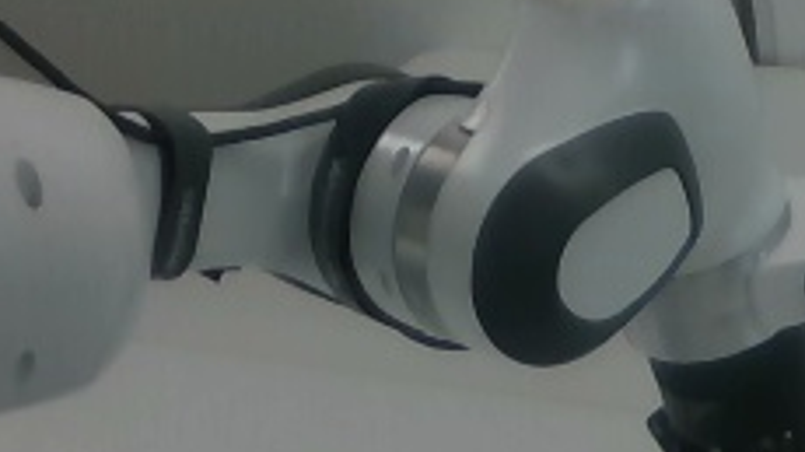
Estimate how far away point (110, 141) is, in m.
0.659
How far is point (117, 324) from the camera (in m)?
0.660
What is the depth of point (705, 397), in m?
0.939
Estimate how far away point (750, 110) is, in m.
0.863
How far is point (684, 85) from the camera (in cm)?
83.0
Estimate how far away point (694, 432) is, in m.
0.958
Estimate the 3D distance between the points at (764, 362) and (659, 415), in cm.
11.7
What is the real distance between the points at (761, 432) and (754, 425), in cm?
0.6
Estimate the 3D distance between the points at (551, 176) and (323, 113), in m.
0.116
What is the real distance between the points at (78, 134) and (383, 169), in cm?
18.8
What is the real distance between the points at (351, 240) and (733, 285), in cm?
16.1
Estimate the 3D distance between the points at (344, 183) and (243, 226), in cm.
4.3
